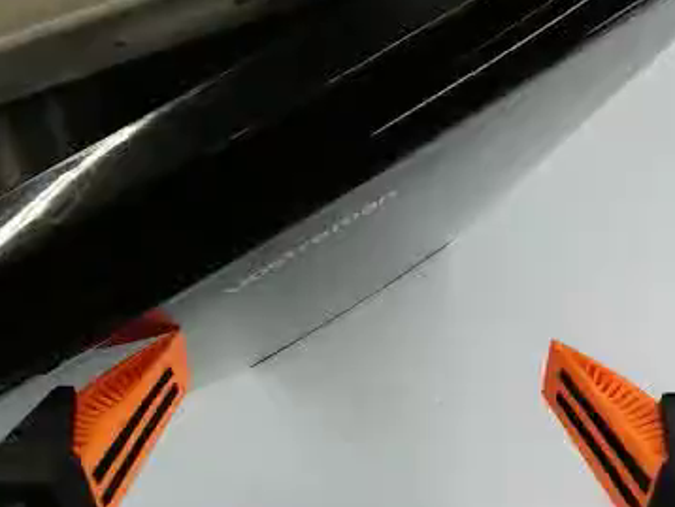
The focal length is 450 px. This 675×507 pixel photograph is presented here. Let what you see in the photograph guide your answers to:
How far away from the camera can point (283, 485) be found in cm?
84.2

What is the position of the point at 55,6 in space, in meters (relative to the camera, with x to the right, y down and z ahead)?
(-0.082, -0.073, 0.137)

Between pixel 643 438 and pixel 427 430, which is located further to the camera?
pixel 427 430

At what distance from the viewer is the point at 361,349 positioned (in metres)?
0.877

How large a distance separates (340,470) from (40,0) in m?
0.857

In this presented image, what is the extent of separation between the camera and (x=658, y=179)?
0.904m

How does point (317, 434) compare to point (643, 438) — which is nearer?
point (643, 438)

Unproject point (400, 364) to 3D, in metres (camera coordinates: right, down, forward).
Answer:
(0.125, 0.216, 0.870)

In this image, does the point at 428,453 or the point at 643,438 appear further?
the point at 428,453

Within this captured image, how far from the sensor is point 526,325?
2.863 ft

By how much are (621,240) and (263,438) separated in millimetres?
815

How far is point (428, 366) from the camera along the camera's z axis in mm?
867

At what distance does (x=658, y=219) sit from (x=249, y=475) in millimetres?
962

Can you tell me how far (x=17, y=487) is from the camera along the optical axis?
108 millimetres

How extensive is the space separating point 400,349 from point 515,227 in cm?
34.5

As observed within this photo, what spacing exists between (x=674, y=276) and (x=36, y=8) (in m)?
1.076

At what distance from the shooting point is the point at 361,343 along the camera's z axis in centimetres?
87.9

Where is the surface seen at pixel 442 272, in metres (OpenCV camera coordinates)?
(0.213, 0.038, 0.897)

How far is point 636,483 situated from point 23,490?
154 millimetres

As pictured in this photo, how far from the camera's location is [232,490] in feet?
2.774

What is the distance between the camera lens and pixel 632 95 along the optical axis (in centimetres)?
94.1
